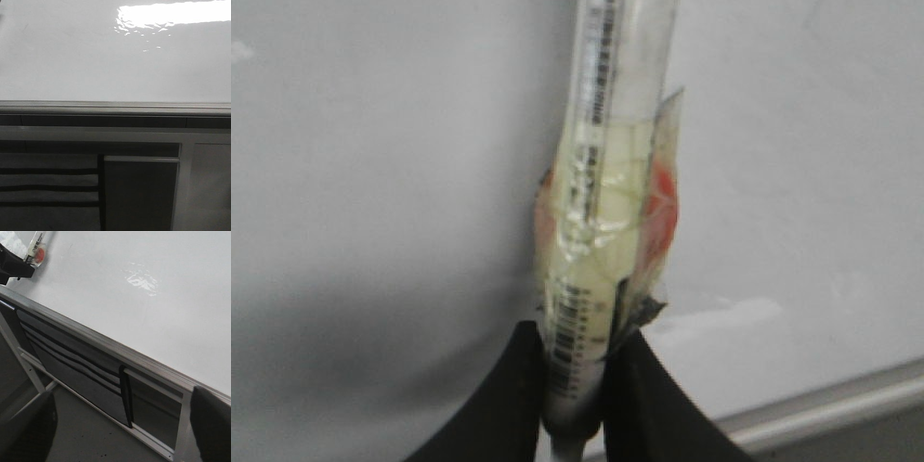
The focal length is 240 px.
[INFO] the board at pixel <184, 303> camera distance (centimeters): 32.0
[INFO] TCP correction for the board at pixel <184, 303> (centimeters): right: 8.5, up: 0.7
